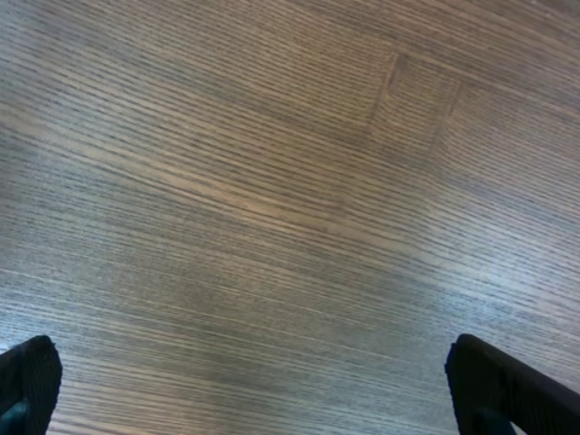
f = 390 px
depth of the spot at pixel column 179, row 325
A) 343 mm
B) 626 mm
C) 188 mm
C
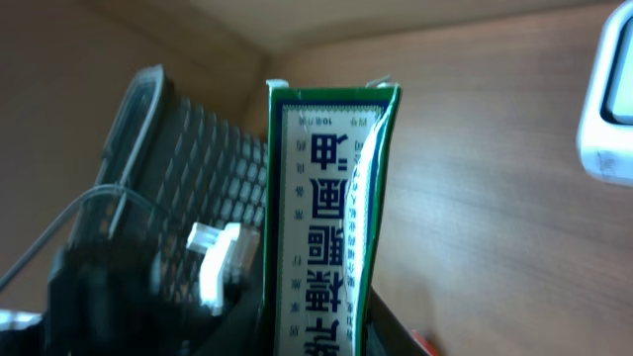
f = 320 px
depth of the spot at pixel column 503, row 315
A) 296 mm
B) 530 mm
A
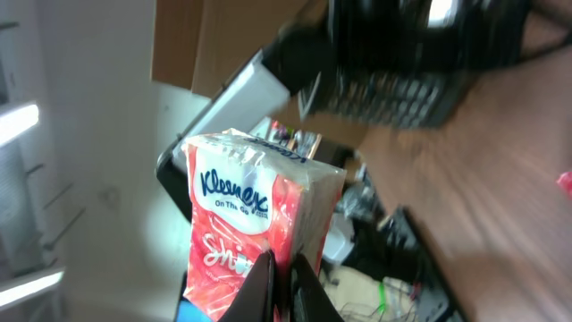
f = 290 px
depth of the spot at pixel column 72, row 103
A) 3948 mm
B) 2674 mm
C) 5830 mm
B
